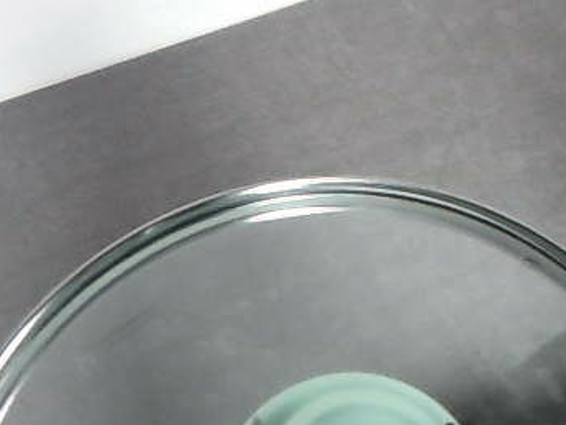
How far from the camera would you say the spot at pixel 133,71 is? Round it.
56 cm.
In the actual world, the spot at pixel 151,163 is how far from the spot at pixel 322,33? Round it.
17 cm.
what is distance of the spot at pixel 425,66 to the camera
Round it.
56 cm.
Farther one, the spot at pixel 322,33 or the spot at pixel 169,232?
The spot at pixel 322,33.
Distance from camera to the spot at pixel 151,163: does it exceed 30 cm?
Yes.
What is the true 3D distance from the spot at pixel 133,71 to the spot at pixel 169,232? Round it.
42 cm.
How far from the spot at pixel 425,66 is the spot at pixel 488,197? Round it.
12 cm.
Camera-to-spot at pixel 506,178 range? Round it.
51 cm.
